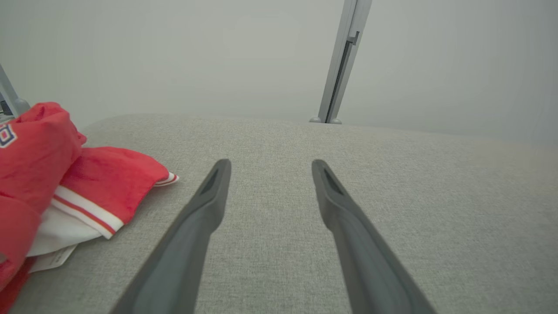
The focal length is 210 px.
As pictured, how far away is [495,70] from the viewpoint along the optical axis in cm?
61.0

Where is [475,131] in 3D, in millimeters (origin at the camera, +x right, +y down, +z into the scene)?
(691, -69, 725)

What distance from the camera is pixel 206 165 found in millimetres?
269

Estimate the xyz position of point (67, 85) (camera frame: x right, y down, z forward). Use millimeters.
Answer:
(-645, -198, 620)

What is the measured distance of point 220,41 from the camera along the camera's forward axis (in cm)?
56.6

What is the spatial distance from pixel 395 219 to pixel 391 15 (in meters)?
0.558

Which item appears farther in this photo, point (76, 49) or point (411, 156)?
point (76, 49)

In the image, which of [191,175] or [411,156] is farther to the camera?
[411,156]

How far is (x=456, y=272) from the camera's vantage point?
0.183m

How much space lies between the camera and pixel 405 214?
0.230m

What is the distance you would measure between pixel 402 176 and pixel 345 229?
258 mm

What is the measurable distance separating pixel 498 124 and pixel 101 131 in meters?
1.116

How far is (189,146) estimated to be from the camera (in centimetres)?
30.4

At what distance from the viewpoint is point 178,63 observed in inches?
23.42

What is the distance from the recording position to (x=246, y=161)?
0.284 metres

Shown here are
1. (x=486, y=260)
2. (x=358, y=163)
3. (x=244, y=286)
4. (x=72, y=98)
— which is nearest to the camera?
(x=244, y=286)

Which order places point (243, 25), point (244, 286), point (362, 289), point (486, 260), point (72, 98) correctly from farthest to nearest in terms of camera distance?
point (72, 98) > point (243, 25) > point (486, 260) > point (244, 286) > point (362, 289)

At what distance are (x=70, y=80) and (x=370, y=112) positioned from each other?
936 millimetres

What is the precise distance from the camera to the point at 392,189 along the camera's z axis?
260mm

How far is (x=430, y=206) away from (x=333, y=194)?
0.229 metres

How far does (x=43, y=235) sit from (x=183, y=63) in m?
0.553

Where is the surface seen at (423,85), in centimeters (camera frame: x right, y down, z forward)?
(44.4, -19.9, 64.4)

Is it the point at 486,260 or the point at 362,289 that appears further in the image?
the point at 486,260
